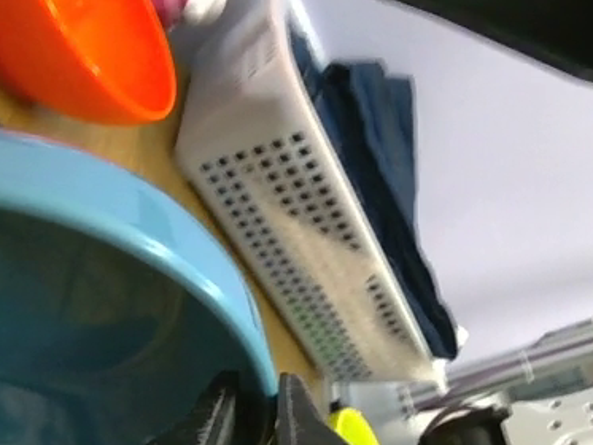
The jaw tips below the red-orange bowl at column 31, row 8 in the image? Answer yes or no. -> Yes.
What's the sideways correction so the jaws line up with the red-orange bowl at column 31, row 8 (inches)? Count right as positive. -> -3.4
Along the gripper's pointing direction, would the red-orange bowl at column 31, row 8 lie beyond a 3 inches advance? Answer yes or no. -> Yes.
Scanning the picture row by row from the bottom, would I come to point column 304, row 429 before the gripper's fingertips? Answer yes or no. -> Yes.
